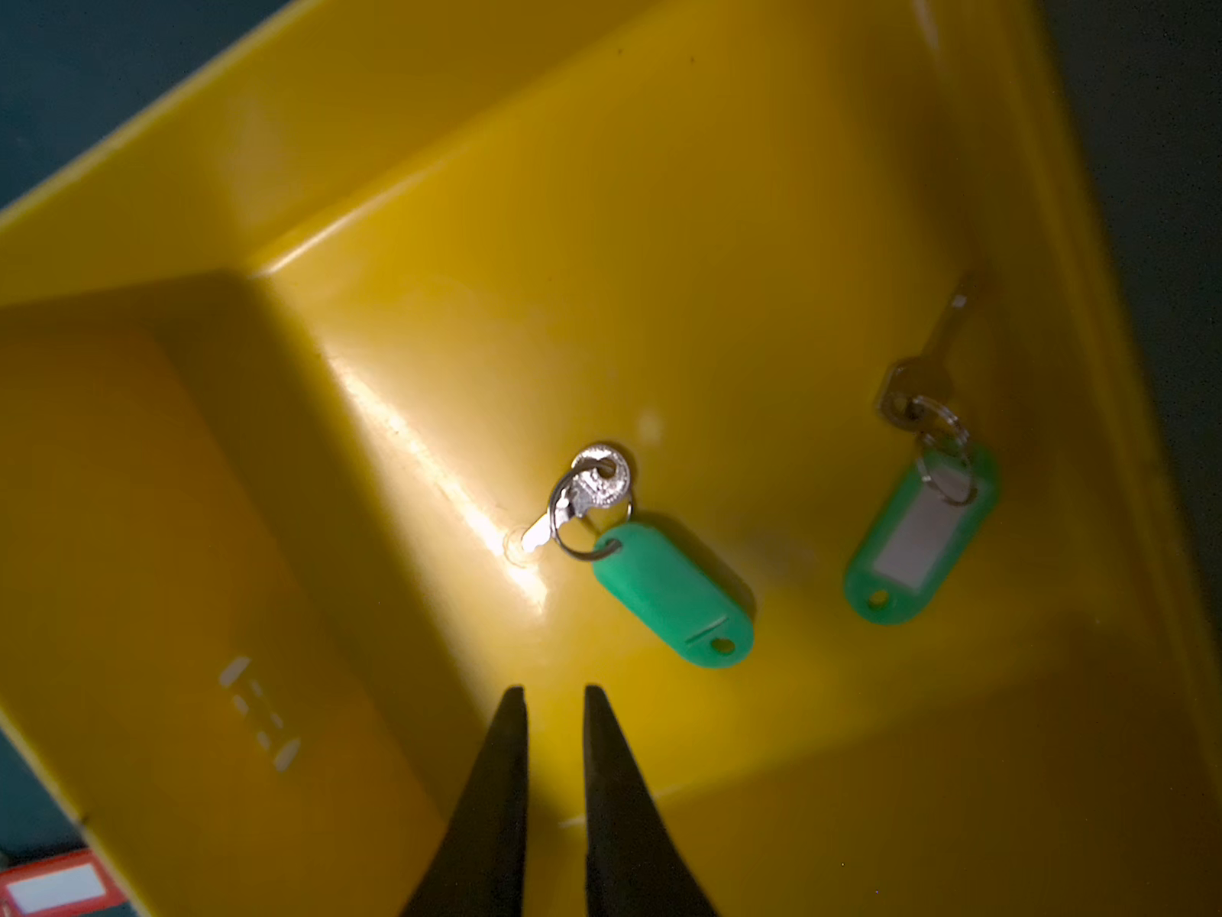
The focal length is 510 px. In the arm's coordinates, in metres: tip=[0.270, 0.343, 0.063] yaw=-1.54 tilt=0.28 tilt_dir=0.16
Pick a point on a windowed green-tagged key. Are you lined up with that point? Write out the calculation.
Windowed green-tagged key: at (925, 525)
Where the gripper would land: (551, 609)
Error right in the image: about 0.091 m
Error up in the image: about 0.027 m
Image right, in the arm's axes = (cos(yaw), sin(yaw)) = (cos(-1.54), sin(-1.54)) = (0.031, -1.000)
Image up, in the arm's axes = (-sin(yaw), cos(yaw)) = (1.000, 0.031)
Move = error right * image right + error up * image up = 0.091 * (0.031, -1.000) + 0.027 * (1.000, 0.031) = (0.030, -0.090) m
Target = tip + move = (0.270, 0.343) + (0.030, -0.090) = (0.300, 0.253) m
Distance to move = sqrt(0.030^2 + (-0.090)^2) = 0.095 m
Lined up (within 0.02 m)? 0.095 >= 0.02, so no
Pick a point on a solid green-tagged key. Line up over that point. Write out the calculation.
Solid green-tagged key: at (654, 571)
Where the gripper would land: (551, 609)
Error right in the image: about 0.025 m
Error up in the image: about 0.014 m
Image right, in the arm's axes = (cos(yaw), sin(yaw)) = (cos(-1.54), sin(-1.54)) = (0.031, -1.000)
Image up, in the arm's axes = (-sin(yaw), cos(yaw)) = (1.000, 0.031)
Move = error right * image right + error up * image up = 0.025 * (0.031, -1.000) + 0.014 * (1.000, 0.031) = (0.015, -0.025) m
Target = tip + move = (0.270, 0.343) + (0.015, -0.025) = (0.285, 0.318) m
Distance to move = sqrt(0.015^2 + (-0.025)^2) = 0.029 m
Lined up before moving (within 0.02 m)? 0.029 >= 0.02, so no
